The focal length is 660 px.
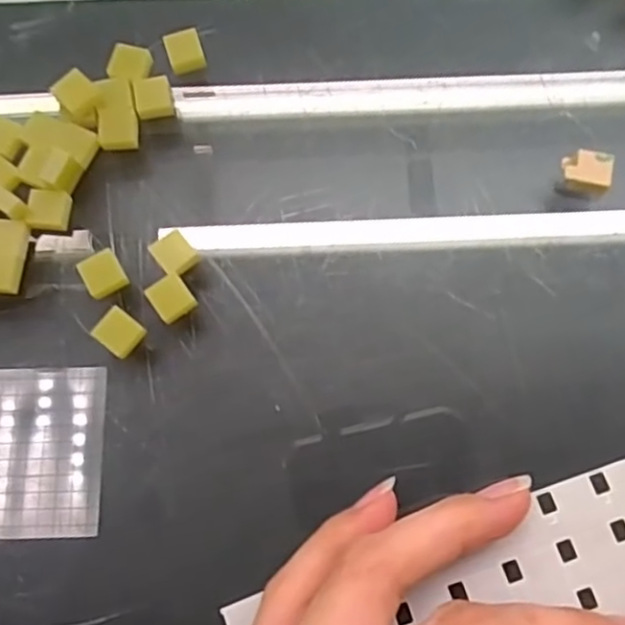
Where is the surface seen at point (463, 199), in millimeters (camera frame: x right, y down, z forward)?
(229, -171, 1006)

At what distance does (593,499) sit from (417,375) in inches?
2.11

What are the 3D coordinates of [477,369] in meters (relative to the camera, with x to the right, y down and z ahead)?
(0.044, 0.015, 0.176)

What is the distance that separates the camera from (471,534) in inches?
5.94

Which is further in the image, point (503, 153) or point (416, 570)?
point (503, 153)

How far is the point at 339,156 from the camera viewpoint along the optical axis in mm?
1007

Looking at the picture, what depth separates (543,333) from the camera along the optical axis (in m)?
0.179

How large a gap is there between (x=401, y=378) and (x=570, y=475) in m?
0.049

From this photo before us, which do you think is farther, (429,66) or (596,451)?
(429,66)

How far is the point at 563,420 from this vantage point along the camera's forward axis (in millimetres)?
172

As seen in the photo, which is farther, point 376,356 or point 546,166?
point 546,166

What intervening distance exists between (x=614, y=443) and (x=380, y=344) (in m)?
0.065

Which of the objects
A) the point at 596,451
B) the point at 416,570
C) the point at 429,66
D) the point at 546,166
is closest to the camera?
the point at 416,570

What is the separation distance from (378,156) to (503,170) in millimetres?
185

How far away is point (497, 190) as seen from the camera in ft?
3.230

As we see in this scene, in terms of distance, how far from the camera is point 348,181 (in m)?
1.020

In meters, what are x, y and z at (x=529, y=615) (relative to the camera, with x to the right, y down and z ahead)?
(0.045, 0.062, 0.137)

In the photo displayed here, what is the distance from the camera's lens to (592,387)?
0.574 feet

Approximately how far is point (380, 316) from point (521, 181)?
0.859 meters

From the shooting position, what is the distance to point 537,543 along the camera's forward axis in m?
0.165

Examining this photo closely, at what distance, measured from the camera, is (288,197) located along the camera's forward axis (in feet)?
3.361

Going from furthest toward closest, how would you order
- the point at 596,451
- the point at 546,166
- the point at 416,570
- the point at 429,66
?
the point at 546,166 > the point at 429,66 > the point at 596,451 > the point at 416,570

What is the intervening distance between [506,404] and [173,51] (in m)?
0.140
